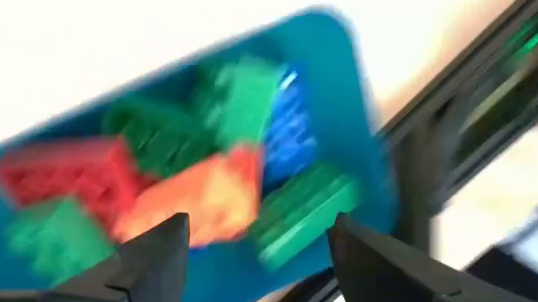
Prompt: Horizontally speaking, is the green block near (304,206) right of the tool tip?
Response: Yep

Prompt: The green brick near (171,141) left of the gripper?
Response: Yep

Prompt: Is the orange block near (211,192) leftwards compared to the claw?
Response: Yep

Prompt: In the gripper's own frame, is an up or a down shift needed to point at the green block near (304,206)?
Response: Down

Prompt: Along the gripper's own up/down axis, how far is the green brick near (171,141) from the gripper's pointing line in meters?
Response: 0.013 m up

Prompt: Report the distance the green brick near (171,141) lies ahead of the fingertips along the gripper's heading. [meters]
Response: 0.055 m

